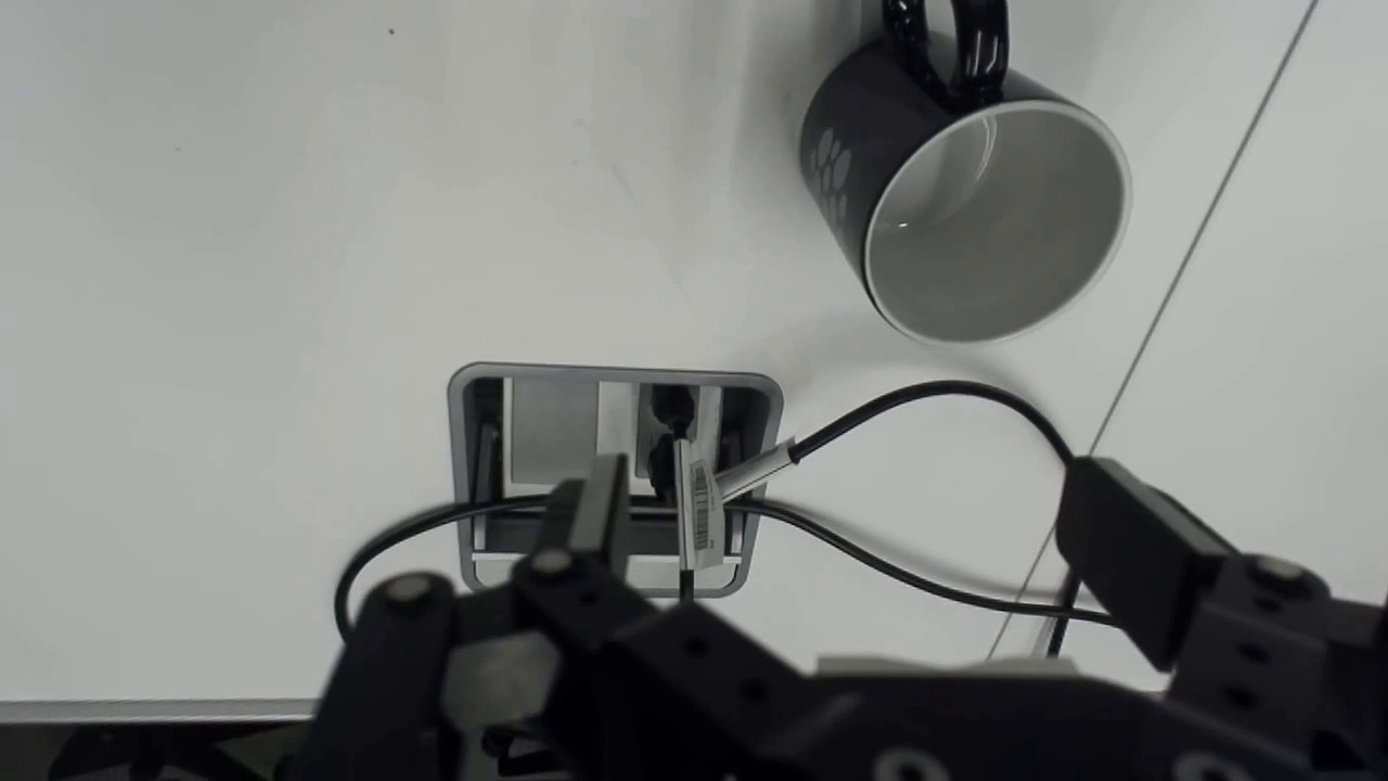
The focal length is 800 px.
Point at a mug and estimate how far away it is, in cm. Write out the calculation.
Pixel: (966, 171)
Opposite edges: (856, 52), (1064, 307)
Apparent size = √((1064 - 856)² + (307 - 52)²) = 329 px
Physical size ≈ 12.0 cm
Depth = focal length · physical size / apparent size = 800 · 12.0 / 329 = 29.2 cm
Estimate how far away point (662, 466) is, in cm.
38.3
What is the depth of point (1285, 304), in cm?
37.1
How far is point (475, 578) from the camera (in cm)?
41.9
